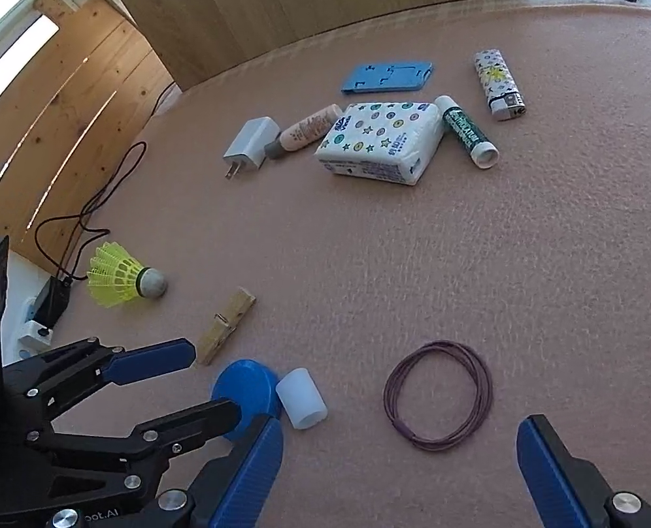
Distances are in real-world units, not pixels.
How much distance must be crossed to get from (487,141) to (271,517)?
24.8cm

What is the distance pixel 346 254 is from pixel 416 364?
0.086 meters

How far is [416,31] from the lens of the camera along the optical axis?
35.2 cm

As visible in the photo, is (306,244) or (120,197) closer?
(306,244)

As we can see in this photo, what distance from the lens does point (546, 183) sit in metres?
0.198

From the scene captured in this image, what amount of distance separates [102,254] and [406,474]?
325 millimetres

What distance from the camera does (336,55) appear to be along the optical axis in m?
0.401

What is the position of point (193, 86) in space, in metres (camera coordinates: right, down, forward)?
(-0.235, -0.305, 0.620)

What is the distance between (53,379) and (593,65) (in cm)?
40.2

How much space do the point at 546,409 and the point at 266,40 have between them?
21.53 inches

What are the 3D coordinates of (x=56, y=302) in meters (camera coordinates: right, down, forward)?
(-0.387, 0.039, 0.480)

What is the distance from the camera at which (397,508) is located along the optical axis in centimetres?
15.9

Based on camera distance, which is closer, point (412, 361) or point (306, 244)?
point (412, 361)

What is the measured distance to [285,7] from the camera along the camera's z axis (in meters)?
0.446

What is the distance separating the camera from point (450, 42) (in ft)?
1.027

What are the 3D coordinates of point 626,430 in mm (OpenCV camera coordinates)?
(123, 67, 122)

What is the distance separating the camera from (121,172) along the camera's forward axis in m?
0.598

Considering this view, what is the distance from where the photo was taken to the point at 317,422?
0.203 m

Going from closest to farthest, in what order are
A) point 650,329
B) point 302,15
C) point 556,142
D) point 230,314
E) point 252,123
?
point 650,329, point 556,142, point 230,314, point 252,123, point 302,15

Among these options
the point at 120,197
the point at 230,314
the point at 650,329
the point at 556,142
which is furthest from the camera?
the point at 120,197

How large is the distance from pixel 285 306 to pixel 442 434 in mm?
128

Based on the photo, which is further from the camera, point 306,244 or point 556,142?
point 306,244

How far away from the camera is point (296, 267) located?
0.873ft
